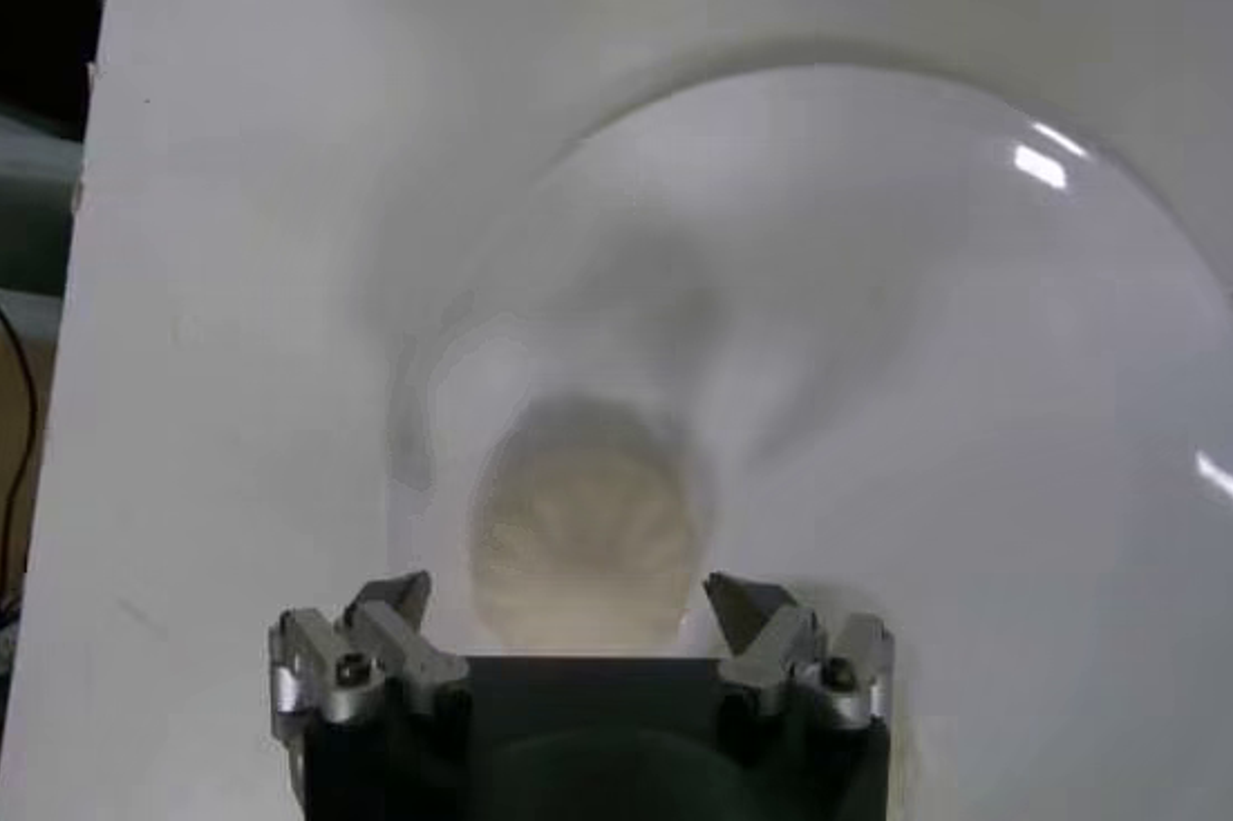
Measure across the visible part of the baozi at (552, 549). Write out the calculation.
True span ≈ 8.5 cm
Endpoints: (471, 549), (697, 549)
Apparent span = 697 − 471 = 226 px
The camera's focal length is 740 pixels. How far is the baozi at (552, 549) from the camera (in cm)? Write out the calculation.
Depth = focal length × true span / apparent span = 740 × 8.5 / 226 = 27.8 cm
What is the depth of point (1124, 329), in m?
0.264
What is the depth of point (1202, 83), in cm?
27.2
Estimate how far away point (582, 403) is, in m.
0.275
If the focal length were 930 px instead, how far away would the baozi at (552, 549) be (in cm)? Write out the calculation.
Depth = focal length × true span / apparent span = 930 × 8.5 / 226 = 35.0 cm
